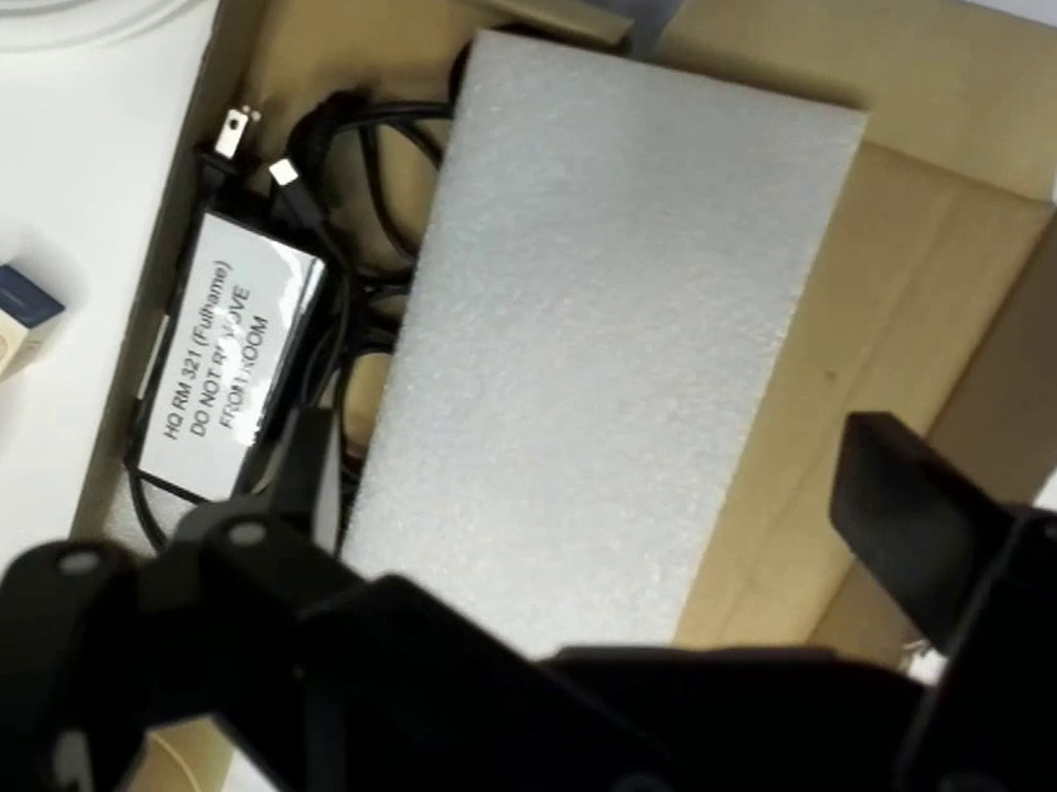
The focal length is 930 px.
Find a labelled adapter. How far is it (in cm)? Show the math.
Position in the image: (230, 361)
Edges: (178, 294), (306, 324)
Span in the image = √((306 − 178)² + (324 − 294)²) = 131 px
True span ≈ 4.6 cm
Depth = focal length × true span ÷ span in the image = 930 × 4.6 ÷ 131 = 32.7 cm
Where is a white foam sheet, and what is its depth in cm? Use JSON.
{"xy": [605, 324], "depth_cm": 28.0}
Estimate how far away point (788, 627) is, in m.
0.284
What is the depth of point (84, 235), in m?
0.356
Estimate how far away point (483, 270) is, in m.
0.292
